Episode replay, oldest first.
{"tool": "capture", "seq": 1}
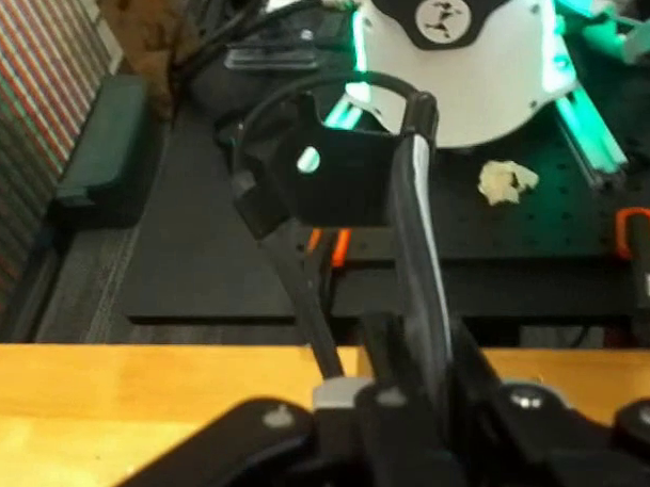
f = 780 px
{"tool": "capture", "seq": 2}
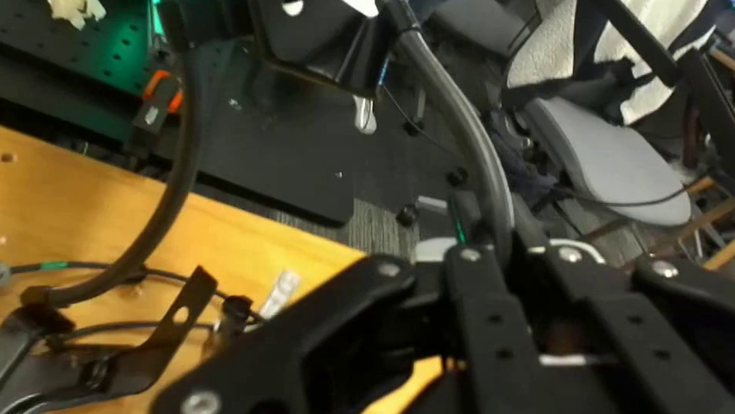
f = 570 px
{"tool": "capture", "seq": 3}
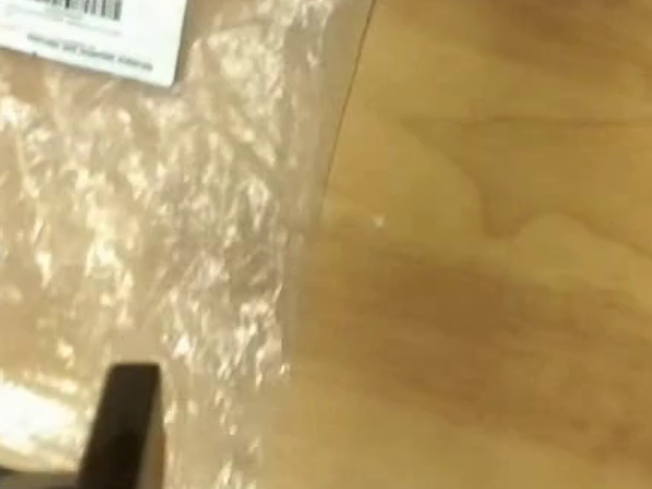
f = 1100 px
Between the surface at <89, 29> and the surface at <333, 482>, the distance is 8.4 inches.
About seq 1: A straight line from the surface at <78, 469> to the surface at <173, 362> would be 4.2 inches long.
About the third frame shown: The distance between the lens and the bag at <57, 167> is 17.8 inches.
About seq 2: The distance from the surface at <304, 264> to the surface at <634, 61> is 53.0 inches.
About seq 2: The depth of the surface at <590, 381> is 3.6 inches.
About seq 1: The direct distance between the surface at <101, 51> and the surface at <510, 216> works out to 62.8 inches.
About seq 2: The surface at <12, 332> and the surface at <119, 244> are 3.6 inches apart.
